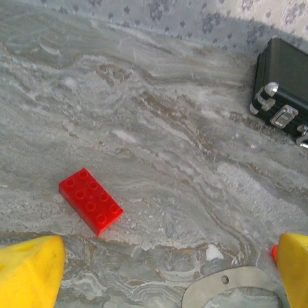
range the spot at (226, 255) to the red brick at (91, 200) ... 16.4 cm
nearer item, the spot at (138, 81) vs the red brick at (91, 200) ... the red brick at (91, 200)
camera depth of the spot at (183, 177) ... 32.5 cm
